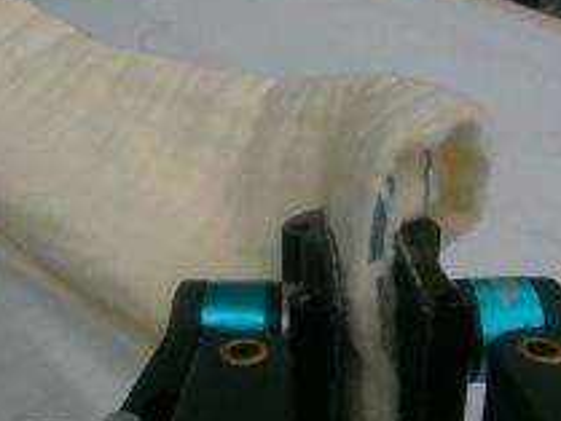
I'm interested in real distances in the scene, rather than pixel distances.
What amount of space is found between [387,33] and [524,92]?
99 mm

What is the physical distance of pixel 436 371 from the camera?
7.5cm

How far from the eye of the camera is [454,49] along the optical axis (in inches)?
14.54

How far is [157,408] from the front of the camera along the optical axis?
0.069m

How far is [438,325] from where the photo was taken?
74 millimetres

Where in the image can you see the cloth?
(132, 172)

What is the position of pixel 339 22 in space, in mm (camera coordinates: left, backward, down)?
(-40, -394, -125)

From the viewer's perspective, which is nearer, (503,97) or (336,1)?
(503,97)

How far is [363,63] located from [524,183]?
12.9 cm

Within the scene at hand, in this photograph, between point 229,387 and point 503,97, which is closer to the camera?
point 229,387

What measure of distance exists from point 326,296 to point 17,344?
149 millimetres

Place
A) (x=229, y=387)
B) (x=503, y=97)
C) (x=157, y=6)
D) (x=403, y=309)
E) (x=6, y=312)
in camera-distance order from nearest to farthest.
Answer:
(x=229, y=387) → (x=403, y=309) → (x=6, y=312) → (x=503, y=97) → (x=157, y=6)

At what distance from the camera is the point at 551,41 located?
15.12 inches

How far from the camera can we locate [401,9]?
41.6 centimetres

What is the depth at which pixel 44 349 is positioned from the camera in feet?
0.625

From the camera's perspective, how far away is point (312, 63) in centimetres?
34.8

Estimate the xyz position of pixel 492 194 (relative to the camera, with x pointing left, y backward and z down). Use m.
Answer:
(-0.095, -0.259, -0.007)

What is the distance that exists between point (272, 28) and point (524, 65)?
159 mm
